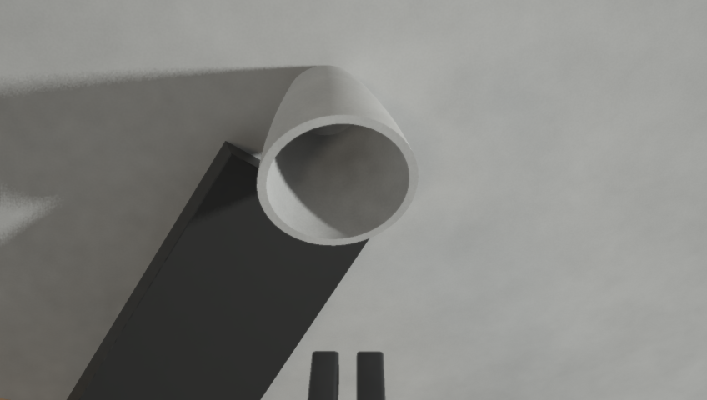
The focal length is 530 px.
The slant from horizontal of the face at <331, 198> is 81 deg.
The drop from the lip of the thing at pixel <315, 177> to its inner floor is 6.1 cm.
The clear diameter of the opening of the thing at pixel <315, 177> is 5.2 cm.
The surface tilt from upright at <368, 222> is 4 deg.
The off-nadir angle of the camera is 39 deg.
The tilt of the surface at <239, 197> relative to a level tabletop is 20 deg.
